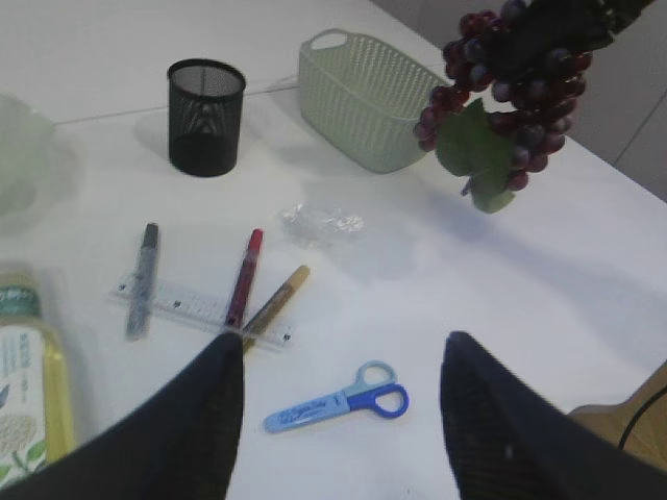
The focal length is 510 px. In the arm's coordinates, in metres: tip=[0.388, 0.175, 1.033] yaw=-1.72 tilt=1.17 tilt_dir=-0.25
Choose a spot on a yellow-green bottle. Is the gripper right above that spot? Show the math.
Yellow-green bottle: at (35, 408)
Spot straight below the gripper: below the image
Error right in the image ≈ -0.135 m
Error up in the image ≈ 0.087 m
Image right, in the arm's axes = (cos(yaw), sin(yaw)) = (cos(-1.72), sin(-1.72)) = (-0.149, -0.989)
Image up, in the arm's axes = (-sin(yaw), cos(yaw)) = (0.989, -0.149)
Move = error right * image right + error up * image up = -0.135 * (-0.149, -0.989) + 0.087 * (0.989, -0.149) = (0.106, 0.121) m
New position = tip + move = (0.388, 0.175) + (0.106, 0.121) = (0.494, 0.296) m
Distance to move = sqrt(0.106^2 + 0.121^2) = 0.161 m
Lined up (within 0.02 m)? 0.161 >= 0.02, so no
